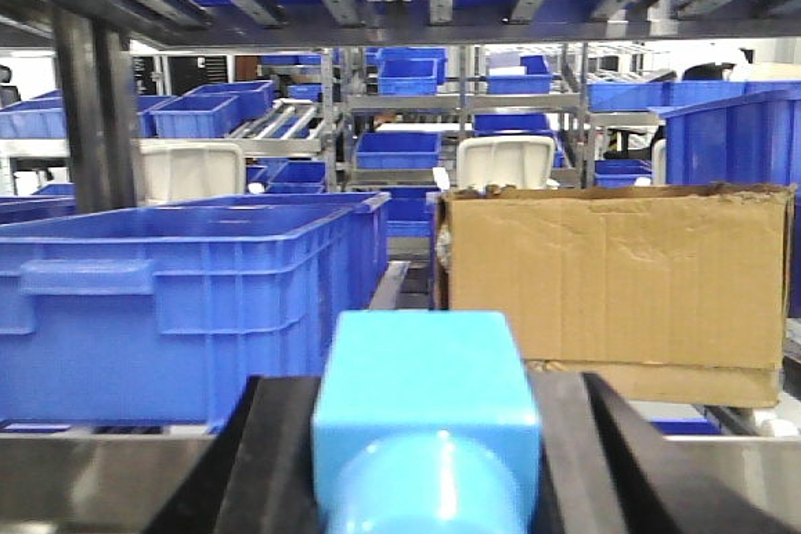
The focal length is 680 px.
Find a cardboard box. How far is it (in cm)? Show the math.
Location: (613, 282)
Endpoints: (446, 280), (787, 299)
Size in the image = √((787 - 446)² + (299 - 280)²) = 342 px
True size ≈ 28.8 cm
Distance from the camera = focal length × true size / size in the image = 680 × 28.8 / 342 = 57.3 cm
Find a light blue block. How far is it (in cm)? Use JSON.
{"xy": [428, 482], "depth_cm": 8.1}
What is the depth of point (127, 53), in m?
1.058
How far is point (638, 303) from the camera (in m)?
0.594
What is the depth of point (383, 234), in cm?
106.6
